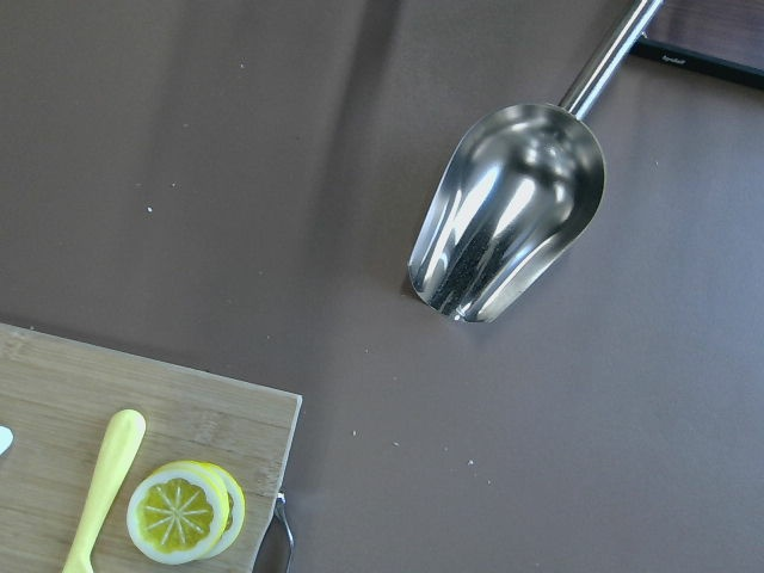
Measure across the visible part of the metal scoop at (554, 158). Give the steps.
Physical size: about 8.8 cm
Opposite edges: (477, 123), (605, 182)
Apparent size = sqrt((605 - 477)^2 + (182 - 123)^2) = 141 px
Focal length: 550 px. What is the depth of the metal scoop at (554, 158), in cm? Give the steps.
Depth = focal length * physical size / apparent size = 550 * 8.8 / 141 = 34.3 cm
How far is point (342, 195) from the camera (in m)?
0.383
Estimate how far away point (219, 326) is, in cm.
37.2
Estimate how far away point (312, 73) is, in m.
0.389
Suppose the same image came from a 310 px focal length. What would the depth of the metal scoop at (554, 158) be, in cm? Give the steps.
Depth = focal length * physical size / apparent size = 310 * 8.8 / 141 = 19.3 cm
